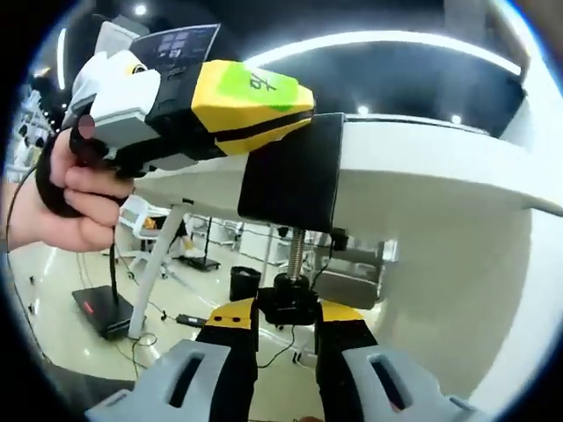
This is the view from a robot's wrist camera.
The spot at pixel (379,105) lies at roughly 2.477 m from the camera.
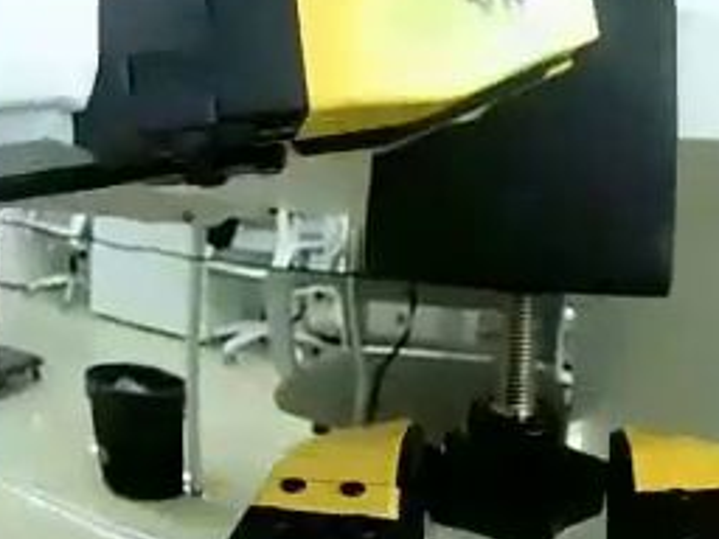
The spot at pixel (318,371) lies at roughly 1.032 m from the camera.
